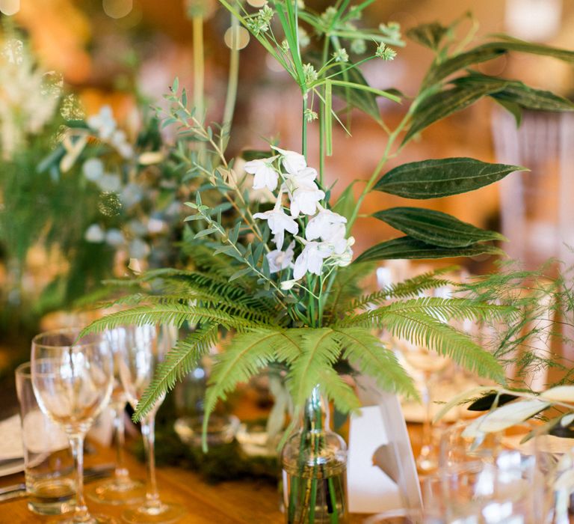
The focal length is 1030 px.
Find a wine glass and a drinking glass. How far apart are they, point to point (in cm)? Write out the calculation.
Wine glass: pixel (135, 382), depth ≈ 111.4 cm
Drinking glass: pixel (73, 392), depth ≈ 104.5 cm
Gap across the image ≈ 5.3 cm
Depth gap = 111.4 - 104.5 = 6.9 cm
Distance = √(gap across the image² + depth gap²) = √(5.3² + 6.9²) = 8.7 cm
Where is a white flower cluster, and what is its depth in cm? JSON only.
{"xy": [301, 203], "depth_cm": 87.4}
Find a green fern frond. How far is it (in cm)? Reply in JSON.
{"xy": [168, 317], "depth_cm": 90.5}
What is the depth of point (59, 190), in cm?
143.2
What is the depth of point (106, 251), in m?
1.39
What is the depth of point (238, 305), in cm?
96.1
